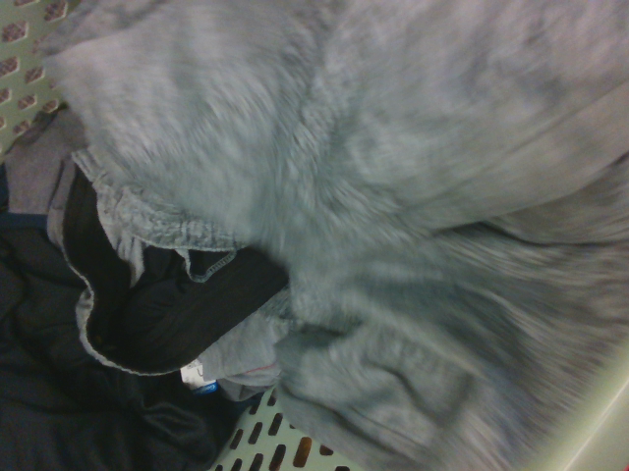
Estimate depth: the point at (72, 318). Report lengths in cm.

The point at (72, 318) is at a depth of 53 centimeters.

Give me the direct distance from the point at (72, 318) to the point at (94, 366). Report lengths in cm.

The point at (94, 366) lies at a distance from the point at (72, 318) of about 5 centimeters.

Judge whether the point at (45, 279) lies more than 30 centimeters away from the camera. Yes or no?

Yes.

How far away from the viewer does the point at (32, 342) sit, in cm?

In camera coordinates, the point at (32, 342) has a depth of 52 centimeters.

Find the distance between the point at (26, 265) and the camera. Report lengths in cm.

The distance from the camera to the point at (26, 265) is 54 centimeters.

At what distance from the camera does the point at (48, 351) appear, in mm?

The depth of the point at (48, 351) is 525 millimeters.

